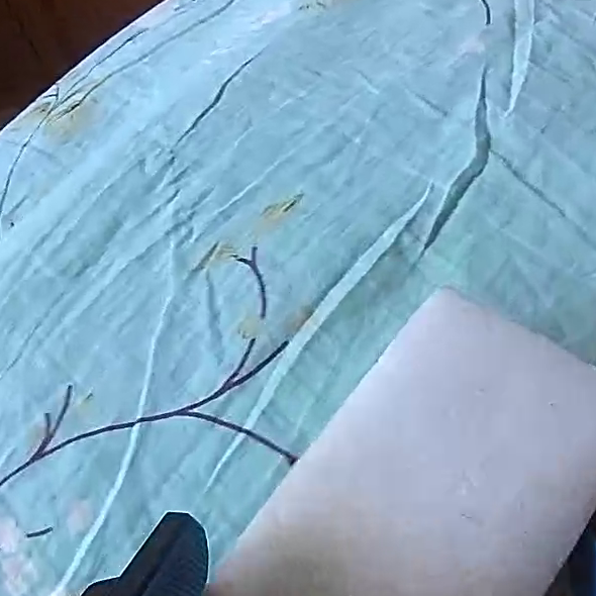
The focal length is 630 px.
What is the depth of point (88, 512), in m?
0.139
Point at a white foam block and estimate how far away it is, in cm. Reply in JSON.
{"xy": [442, 533], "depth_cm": 10.0}
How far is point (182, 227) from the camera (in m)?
0.180
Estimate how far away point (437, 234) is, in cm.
16.7
